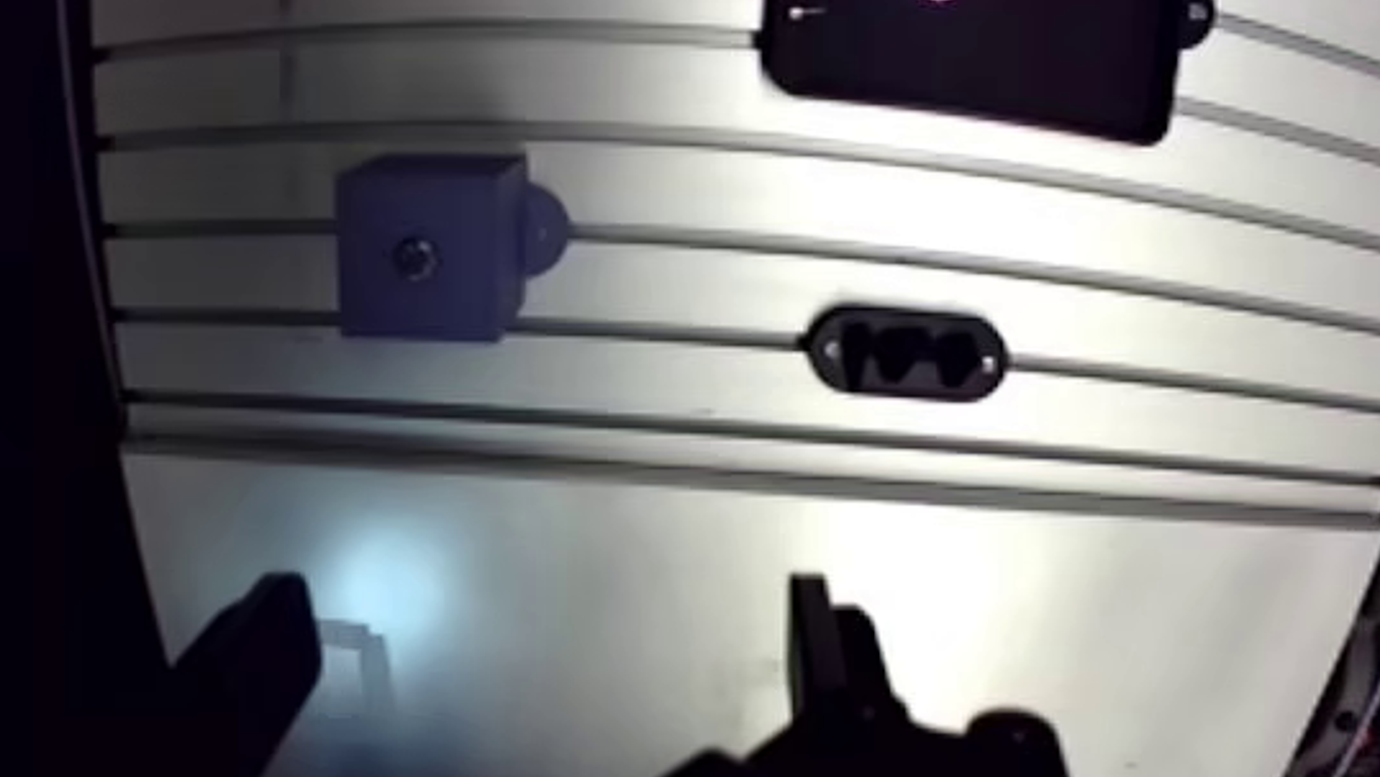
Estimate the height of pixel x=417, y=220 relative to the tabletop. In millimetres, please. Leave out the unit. 70
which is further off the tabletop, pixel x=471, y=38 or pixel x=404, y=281 pixel x=404, y=281
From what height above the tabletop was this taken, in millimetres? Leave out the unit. 480
